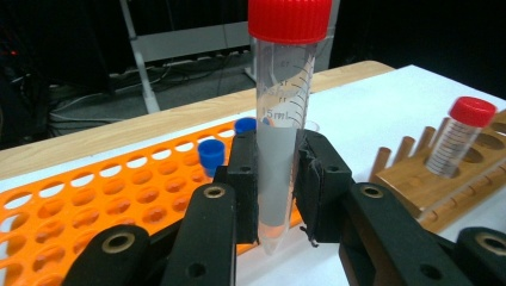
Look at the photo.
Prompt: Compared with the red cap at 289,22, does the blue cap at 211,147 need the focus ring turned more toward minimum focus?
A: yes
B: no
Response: B

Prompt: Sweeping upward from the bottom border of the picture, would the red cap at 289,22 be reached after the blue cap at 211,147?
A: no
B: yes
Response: B

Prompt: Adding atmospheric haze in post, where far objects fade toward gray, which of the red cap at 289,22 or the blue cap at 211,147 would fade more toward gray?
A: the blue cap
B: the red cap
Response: A

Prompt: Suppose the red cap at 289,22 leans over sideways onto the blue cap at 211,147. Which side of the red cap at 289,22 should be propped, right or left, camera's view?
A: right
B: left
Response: B

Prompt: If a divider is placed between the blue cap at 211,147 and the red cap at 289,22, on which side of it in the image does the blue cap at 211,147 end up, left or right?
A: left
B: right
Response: A

